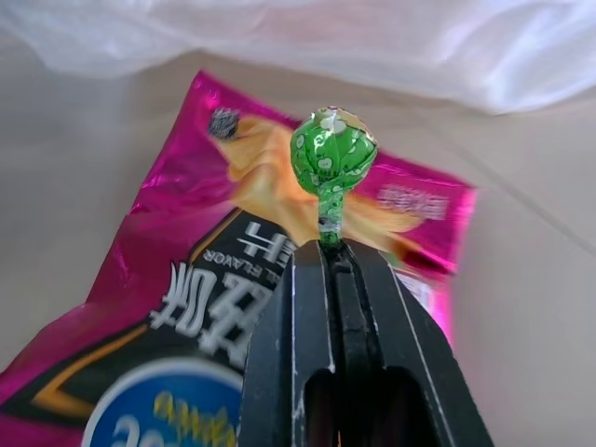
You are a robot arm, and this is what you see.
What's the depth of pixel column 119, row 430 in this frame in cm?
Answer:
Around 8.5 centimeters.
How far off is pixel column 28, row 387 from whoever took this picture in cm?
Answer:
Somewhere near 9.1 centimeters.
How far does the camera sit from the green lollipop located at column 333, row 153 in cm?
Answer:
I'd estimate 8.9 centimeters.
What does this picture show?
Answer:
A dark gripper holds a lollipop in a shiny green wrapper above a magenta snack packet lying on a pale surface, with whitish plastic behind it.
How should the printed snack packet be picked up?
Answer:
Pinch it gently by an edge so the contents don't get crushed.
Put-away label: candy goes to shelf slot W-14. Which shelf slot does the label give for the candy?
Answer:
Slot W-14
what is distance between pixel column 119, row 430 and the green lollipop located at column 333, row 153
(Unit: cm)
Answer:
Approximately 8.3 centimeters.
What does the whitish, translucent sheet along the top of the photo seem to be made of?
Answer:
Thin plastic
